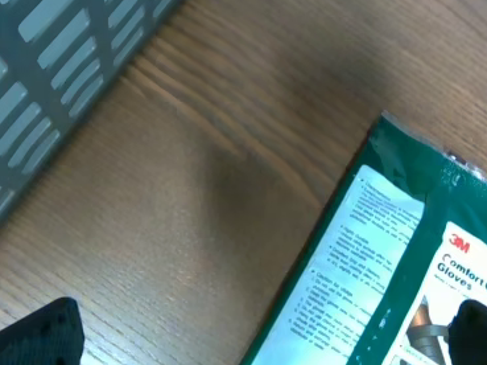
Query: In this image, how far are the gripper's fingertips from the green packet in cm?
Result: 21.4
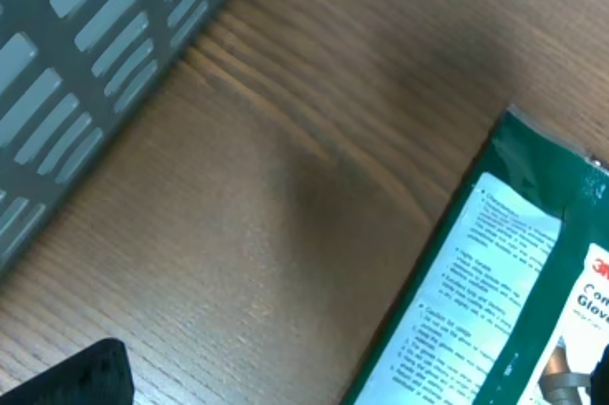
Query: In this image, how far are the gripper's fingertips from the green packet in cm?
Result: 21.3
